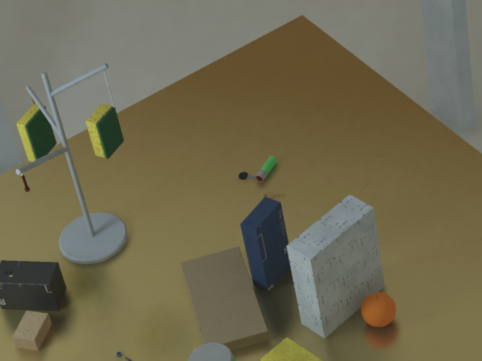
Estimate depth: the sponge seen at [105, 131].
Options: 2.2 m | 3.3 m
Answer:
3.3 m
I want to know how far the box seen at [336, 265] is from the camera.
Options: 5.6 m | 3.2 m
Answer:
3.2 m
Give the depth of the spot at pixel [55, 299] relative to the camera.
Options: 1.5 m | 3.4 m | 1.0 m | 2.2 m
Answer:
3.4 m
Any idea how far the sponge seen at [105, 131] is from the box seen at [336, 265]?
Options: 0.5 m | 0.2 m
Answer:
0.5 m
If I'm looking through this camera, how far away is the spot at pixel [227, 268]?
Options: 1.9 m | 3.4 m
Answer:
3.4 m
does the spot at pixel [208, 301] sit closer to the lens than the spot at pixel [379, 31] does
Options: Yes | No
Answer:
Yes
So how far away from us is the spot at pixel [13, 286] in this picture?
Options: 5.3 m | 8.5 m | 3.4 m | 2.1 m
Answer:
3.4 m
